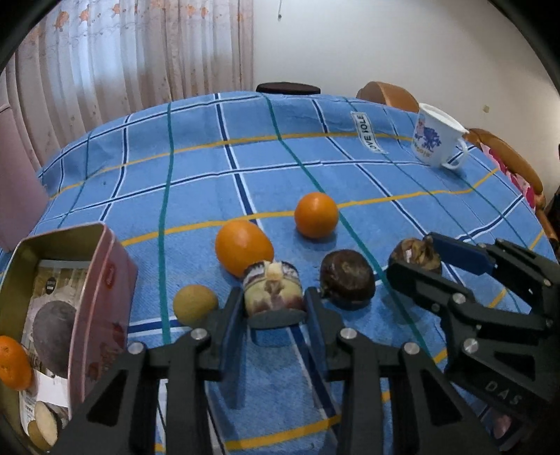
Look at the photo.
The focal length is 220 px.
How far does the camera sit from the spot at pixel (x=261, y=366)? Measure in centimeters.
10.4 centimeters
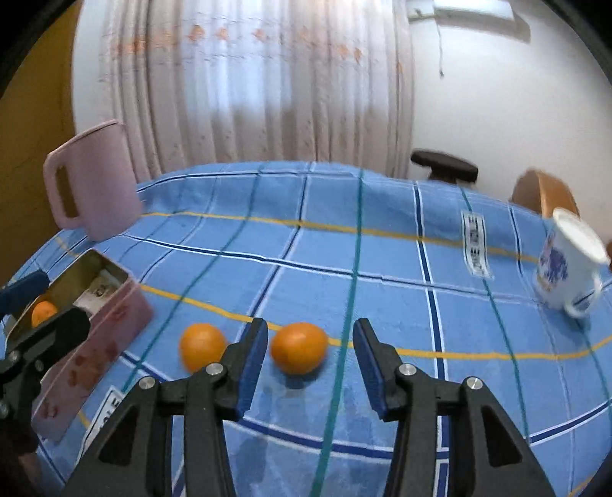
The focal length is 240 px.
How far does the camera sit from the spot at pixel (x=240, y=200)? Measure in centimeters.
33.6 centimeters
